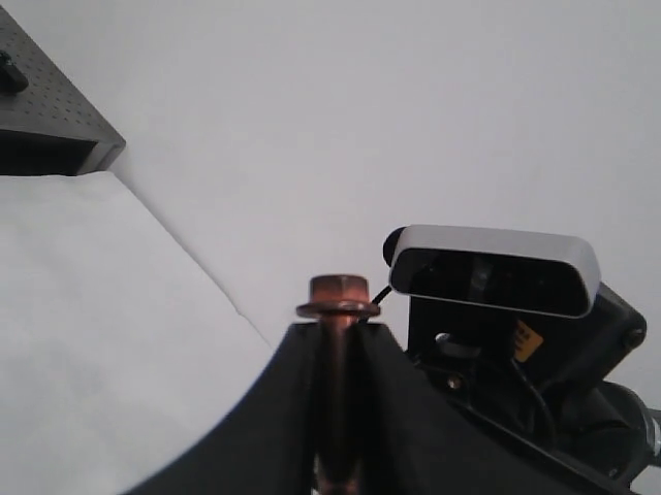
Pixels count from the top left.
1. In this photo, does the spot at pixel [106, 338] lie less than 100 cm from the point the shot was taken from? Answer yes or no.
yes
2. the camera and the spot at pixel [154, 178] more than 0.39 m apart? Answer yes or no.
yes
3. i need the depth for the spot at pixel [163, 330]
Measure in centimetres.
The spot at pixel [163, 330] appears at a camera distance of 67.2 cm.
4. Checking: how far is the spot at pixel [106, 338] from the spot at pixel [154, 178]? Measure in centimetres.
The Euclidean distance from the spot at pixel [106, 338] to the spot at pixel [154, 178] measures 36.5 cm.
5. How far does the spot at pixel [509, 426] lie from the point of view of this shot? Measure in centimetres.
In this image, the depth of the spot at pixel [509, 426] is roughly 16.7 cm.
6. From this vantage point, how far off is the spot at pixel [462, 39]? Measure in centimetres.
The camera sees the spot at pixel [462, 39] at a depth of 72.4 cm.
